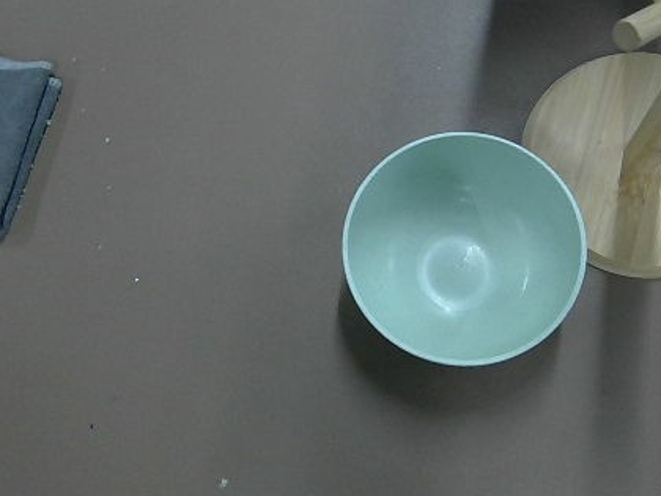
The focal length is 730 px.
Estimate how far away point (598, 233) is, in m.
0.45
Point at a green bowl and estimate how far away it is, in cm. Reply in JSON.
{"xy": [461, 249], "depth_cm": 45.2}
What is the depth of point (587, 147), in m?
0.47
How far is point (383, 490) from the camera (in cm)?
42.2
